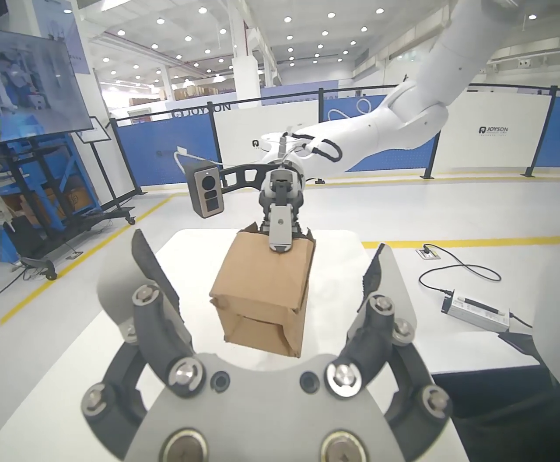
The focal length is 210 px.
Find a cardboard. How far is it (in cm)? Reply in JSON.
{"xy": [259, 291], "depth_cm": 16.4}
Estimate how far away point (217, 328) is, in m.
0.378
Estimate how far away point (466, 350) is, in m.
0.536
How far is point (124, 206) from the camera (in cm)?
296.9
